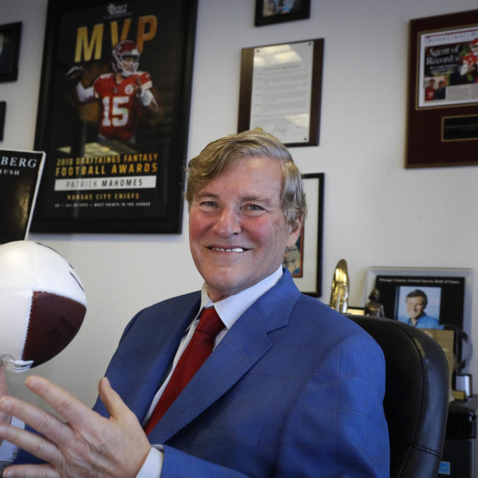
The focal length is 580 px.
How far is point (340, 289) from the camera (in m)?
1.886
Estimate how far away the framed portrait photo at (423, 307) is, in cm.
196.7
